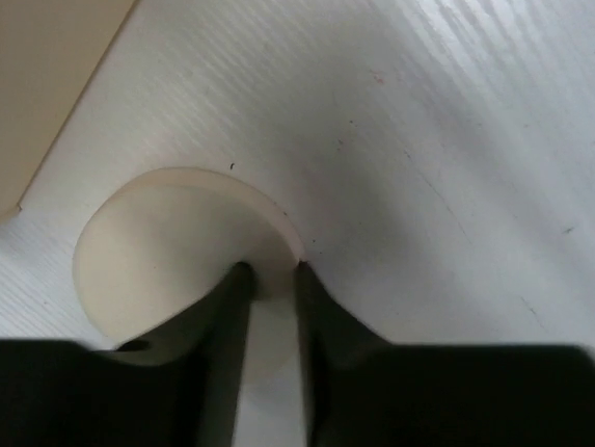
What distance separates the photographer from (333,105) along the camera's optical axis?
0.123m

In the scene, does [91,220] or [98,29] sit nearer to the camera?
[98,29]

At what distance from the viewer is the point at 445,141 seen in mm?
123

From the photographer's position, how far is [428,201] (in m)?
0.131

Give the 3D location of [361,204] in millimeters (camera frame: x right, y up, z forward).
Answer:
(21, 6, 135)

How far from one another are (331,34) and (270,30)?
0.018m

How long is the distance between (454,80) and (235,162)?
0.233 feet

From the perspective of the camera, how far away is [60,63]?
10.6 centimetres

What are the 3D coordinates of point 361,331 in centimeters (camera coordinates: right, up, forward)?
(1.4, -2.3, 8.6)

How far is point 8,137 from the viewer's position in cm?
11.1

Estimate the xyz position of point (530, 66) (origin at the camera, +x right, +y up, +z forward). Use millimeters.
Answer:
(63, 43, 111)

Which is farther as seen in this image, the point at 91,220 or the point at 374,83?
the point at 91,220

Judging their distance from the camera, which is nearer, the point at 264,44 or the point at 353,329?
the point at 353,329

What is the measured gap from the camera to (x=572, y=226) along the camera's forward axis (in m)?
0.128

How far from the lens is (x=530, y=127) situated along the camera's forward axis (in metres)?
0.117

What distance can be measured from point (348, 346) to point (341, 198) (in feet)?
0.223

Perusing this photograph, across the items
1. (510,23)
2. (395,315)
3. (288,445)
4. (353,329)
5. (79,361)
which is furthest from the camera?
(288,445)

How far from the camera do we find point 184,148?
13.6cm

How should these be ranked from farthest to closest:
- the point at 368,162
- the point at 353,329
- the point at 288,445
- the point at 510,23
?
1. the point at 288,445
2. the point at 368,162
3. the point at 510,23
4. the point at 353,329

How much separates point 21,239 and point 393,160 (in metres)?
0.149

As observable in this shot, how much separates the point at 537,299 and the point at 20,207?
19.5 centimetres

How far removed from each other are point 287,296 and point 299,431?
0.085m

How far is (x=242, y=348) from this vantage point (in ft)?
0.408
